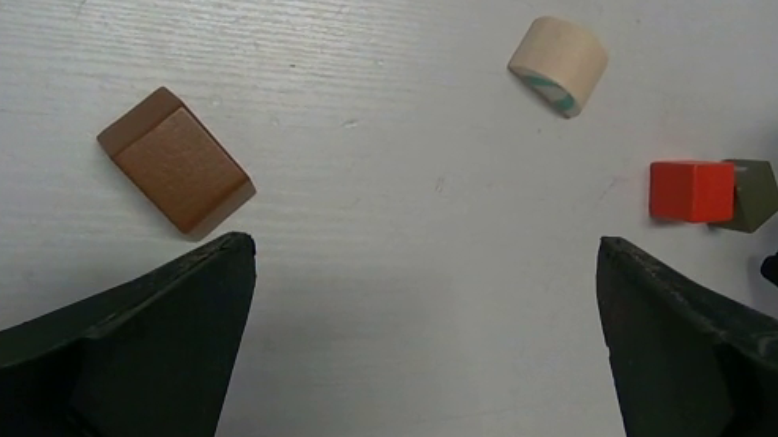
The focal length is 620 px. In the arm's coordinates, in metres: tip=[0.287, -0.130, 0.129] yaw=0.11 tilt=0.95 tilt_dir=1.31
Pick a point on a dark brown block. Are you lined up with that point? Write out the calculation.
Dark brown block: pixel (177, 160)
Where the gripper would land if it went straight down: (302, 214)
Error right in the picture: about -0.049 m
Error up in the picture: about 0.022 m
Picture right, in the arm's axes = (cos(yaw), sin(yaw)) = (cos(0.11), sin(0.11)) = (0.994, 0.110)
Picture up, in the arm's axes = (-sin(yaw), cos(yaw)) = (-0.110, 0.994)
Move = error right * picture right + error up * picture up = -0.049 * (0.994, 0.110) + 0.022 * (-0.110, 0.994) = (-0.051, 0.016) m
Goal = tip + move = (0.287, -0.130) + (-0.051, 0.016) = (0.236, -0.114) m
Length of the move = sqrt((-0.051)^2 + 0.016^2) = 0.053 m
Lined up (within 0.02 m)? 0.053 >= 0.02, so no
